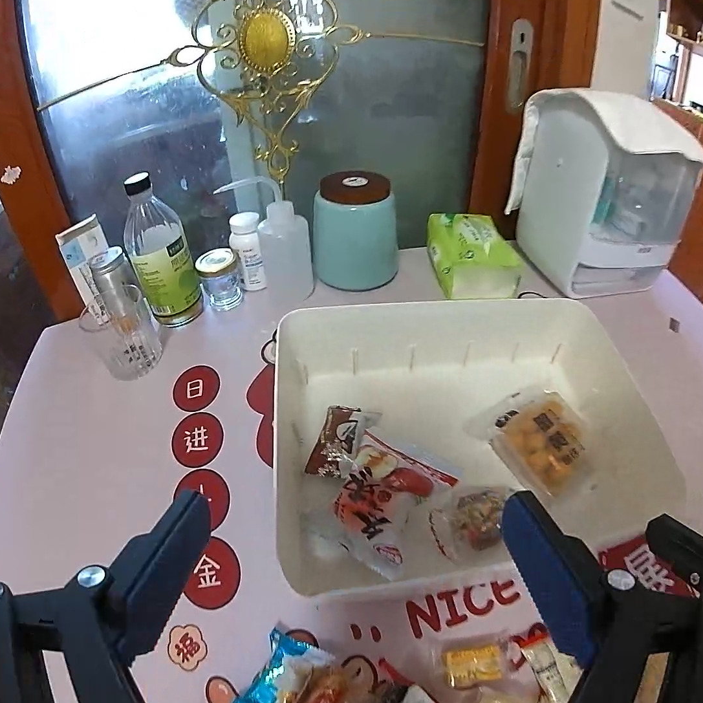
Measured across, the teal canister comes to 4.0 in.
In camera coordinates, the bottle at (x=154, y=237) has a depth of 15.2 in.
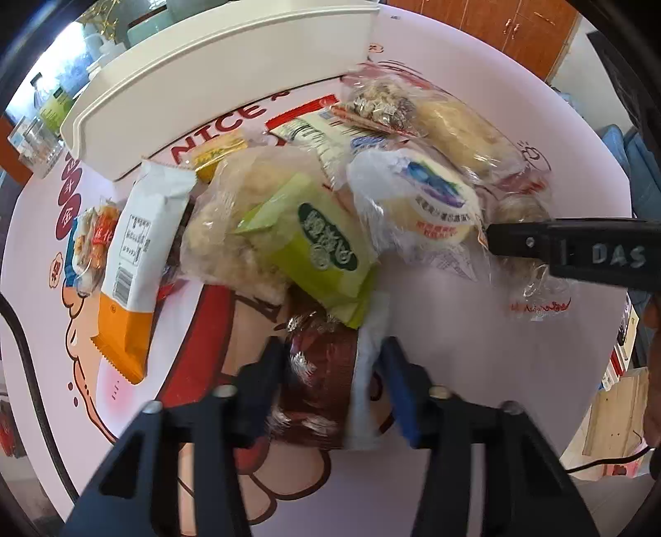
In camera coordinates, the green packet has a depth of 3.8 in.
